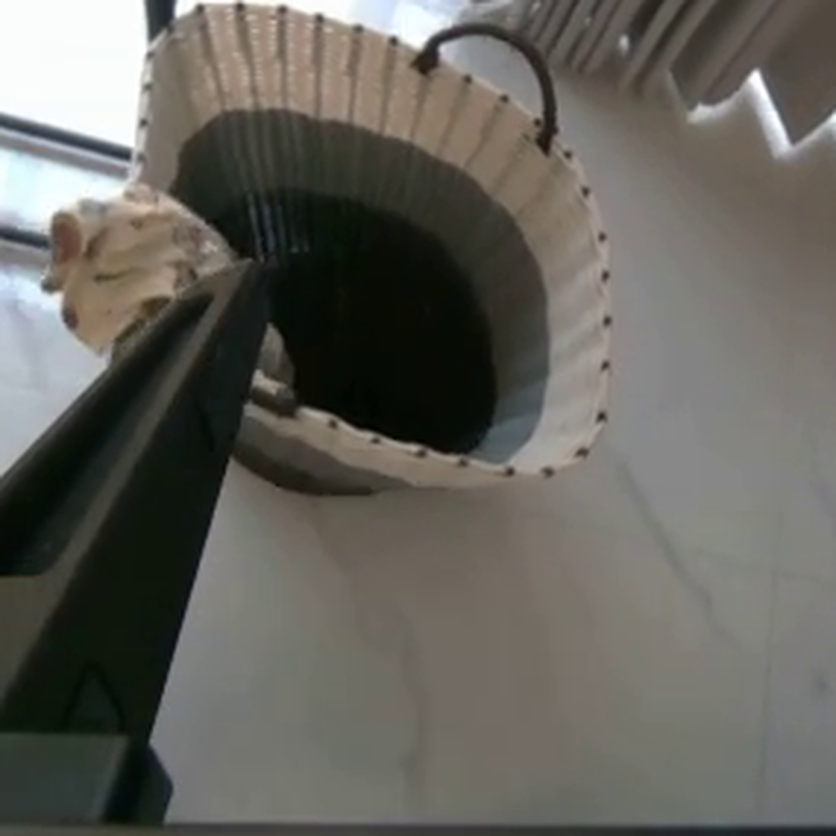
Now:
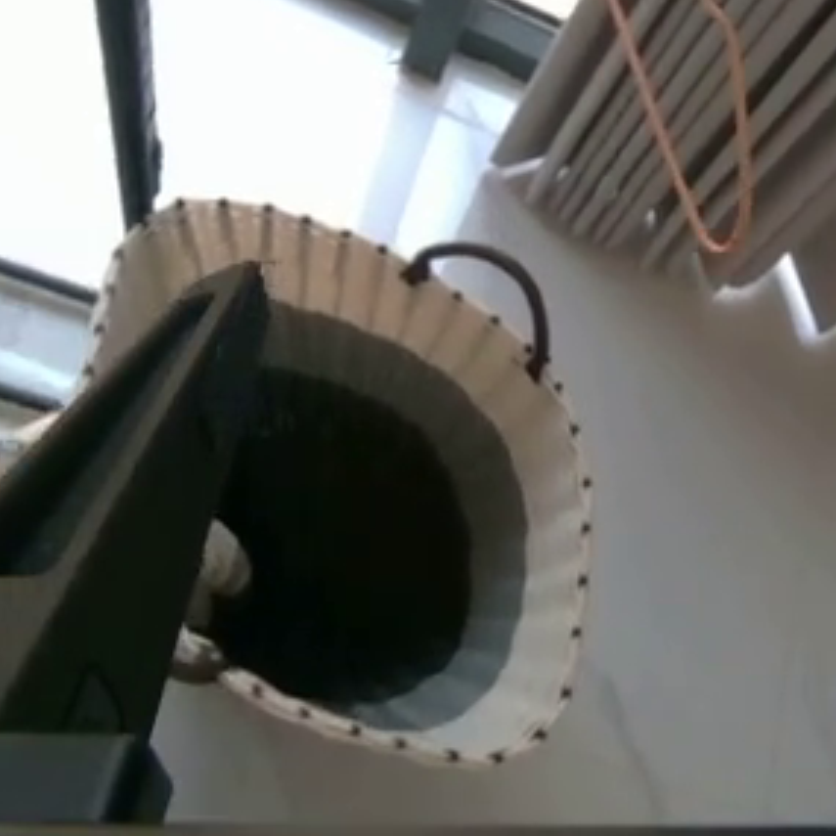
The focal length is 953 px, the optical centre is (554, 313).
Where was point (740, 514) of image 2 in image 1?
[734, 315]
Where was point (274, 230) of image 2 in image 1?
[289, 32]
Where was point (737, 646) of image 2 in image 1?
[741, 435]
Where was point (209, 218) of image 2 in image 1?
[227, 23]
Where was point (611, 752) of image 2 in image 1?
[636, 535]
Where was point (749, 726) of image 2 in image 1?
[758, 503]
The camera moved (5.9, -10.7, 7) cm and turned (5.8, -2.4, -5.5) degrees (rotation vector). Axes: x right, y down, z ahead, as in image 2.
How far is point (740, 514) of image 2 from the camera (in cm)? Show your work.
Match in image 1: (734, 315)
Lens distortion: small
With the camera's turn undone = (734, 315) rotated by (-5.8, 2.4, 5.5) degrees = (771, 432)
Parallax in y = 432 - 514 = -82 px
Pixels from centre = 432 - 313 = 119 px
Depth = (focal length × move down - pixels from centre × move ahead) / parallax = (953 × (-10.7) - 119 × 7) / (-82) = (-10197.1 - 833) / (-82) = -11030.1 / (-82) = 134.5 cm
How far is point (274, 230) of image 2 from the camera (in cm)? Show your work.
Match in image 1: (289, 32)
Lens distortion: small
With the camera's turn undone = (289, 32) rotated by (-5.8, 2.4, 5.5) degrees = (360, 115)
Parallax in y = 115 - 230 = -115 px
Pixels from centre = 115 - 313 = -198 px
Depth = (focal length × move down - pixels from centre × move ahead) / parallax = (953 × (-10.7) - (-198) × 7) / (-115) = (-10197.1 - (-1386)) / (-115) = -8811.1 / (-115) = 76.6 cm
